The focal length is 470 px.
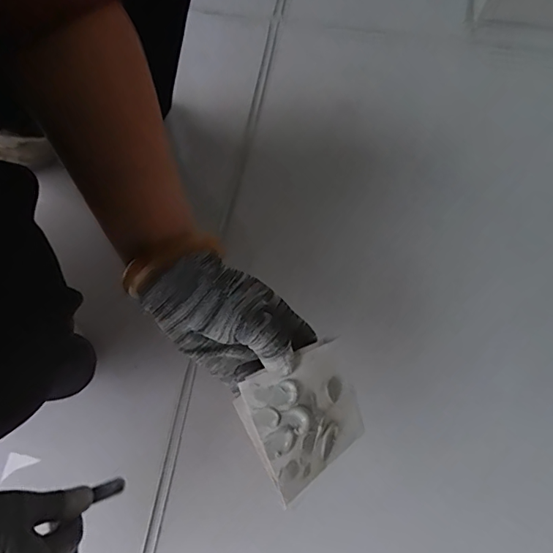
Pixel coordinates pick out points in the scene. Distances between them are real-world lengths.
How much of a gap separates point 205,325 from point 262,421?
76 mm

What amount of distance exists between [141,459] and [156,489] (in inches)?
1.39

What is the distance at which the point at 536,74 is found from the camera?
71.5cm

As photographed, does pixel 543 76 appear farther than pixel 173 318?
Yes

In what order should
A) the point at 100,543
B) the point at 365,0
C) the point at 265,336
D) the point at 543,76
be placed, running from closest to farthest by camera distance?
the point at 265,336 < the point at 100,543 < the point at 543,76 < the point at 365,0

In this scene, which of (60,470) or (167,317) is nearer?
(167,317)

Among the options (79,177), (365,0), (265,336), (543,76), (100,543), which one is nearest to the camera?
(265,336)

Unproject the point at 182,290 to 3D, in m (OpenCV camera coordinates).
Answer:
(-0.059, 0.009, 0.299)

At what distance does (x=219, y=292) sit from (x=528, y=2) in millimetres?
662

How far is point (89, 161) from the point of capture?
332 mm

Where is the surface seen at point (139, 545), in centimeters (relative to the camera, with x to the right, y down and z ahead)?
(-14.0, 27.4, 48.4)

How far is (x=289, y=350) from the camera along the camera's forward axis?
312 mm

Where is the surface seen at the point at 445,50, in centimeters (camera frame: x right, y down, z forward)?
(28.2, -37.7, 79.0)

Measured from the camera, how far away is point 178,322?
1.021 feet

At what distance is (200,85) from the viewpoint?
2.320 ft

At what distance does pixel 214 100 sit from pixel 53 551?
0.59 m

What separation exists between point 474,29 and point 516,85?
0.11 m

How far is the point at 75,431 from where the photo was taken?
20.26 inches

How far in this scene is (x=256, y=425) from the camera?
12.33 inches

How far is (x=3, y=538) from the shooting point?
32.7 centimetres

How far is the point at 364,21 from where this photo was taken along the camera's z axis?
926mm
